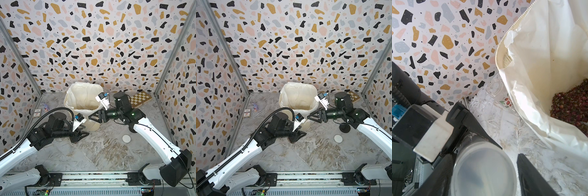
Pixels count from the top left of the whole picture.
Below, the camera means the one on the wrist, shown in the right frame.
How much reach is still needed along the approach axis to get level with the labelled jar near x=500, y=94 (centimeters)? 28.9 cm.
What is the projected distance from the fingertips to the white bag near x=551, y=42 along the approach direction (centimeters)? 21.2 cm.
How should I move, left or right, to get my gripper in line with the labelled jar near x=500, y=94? Right.
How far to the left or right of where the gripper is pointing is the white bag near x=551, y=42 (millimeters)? 148 mm to the right.
